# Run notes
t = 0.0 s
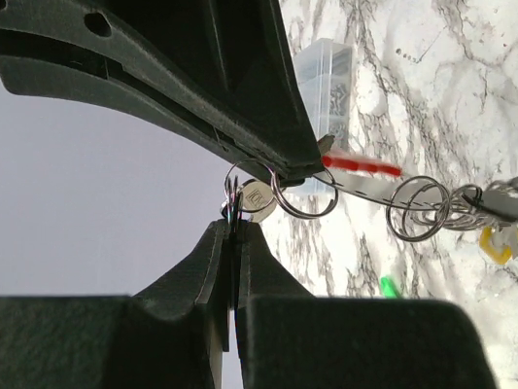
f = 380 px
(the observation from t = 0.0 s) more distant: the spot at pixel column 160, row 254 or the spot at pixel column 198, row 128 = spot at pixel column 160, row 254
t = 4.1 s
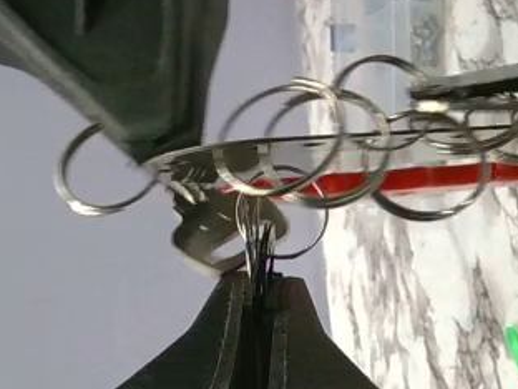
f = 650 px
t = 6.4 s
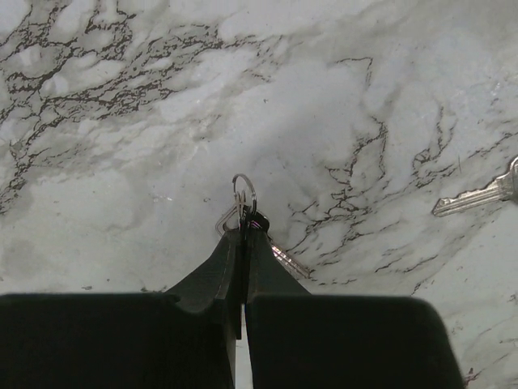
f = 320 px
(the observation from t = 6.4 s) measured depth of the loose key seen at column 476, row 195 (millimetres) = 139
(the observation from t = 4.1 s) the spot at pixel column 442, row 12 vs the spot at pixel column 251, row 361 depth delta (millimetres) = 393
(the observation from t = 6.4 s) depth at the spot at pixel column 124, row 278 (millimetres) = 172
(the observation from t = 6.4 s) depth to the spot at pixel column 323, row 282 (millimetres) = 162
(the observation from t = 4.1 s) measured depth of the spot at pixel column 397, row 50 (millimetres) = 508
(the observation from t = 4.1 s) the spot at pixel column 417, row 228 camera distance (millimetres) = 544
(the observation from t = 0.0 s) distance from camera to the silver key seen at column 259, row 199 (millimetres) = 145
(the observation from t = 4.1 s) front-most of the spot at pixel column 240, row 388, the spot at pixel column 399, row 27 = spot at pixel column 240, row 388
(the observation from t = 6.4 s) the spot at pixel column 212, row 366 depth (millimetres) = 62
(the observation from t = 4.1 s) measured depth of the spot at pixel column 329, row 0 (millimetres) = 758
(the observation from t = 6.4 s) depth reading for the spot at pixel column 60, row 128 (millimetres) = 147
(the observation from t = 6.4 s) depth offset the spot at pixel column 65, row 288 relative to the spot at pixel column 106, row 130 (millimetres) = 32
